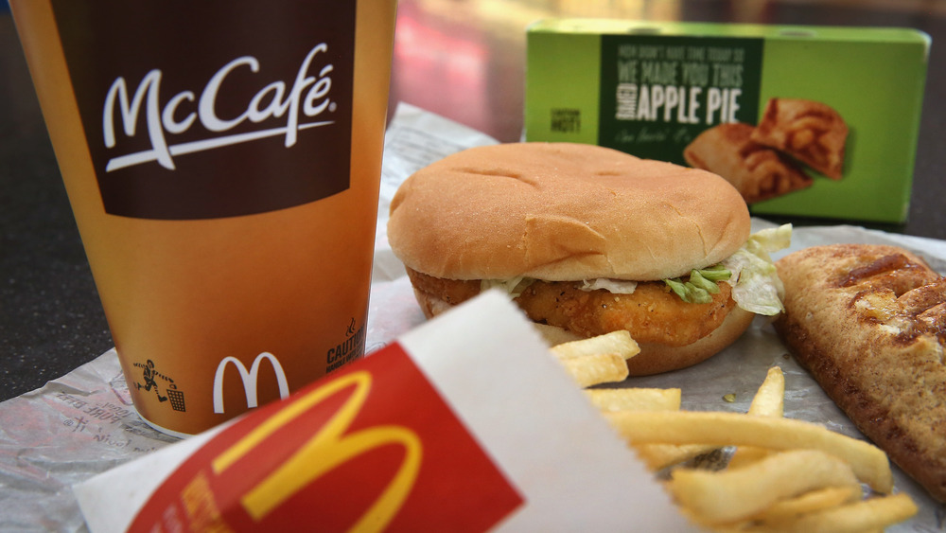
### Depth reading at the bottom bun at pixel 647,351?
0.334 m

### Camera-wise, the sandwich bun at pixel 569,231 or the french fry at pixel 754,436, which is closer?
the french fry

### How distant is pixel 124,243 from the fried food at pixel 604,309?
0.129 m

### Does the gap between the lens and pixel 245,160 exceed 0.11 m? Write 1 for yes and 0 for no.
1

### Need depth of the apple pie box at pixel 744,107 from the camera.
0.431 m

### Distance between the apple pie box at pixel 744,107 and the french fry at pixel 754,436 please
0.202 m

### Is the fried food at pixel 604,309 farther from the camera than pixel 124,243? Write 1 for yes and 0 for no.
1

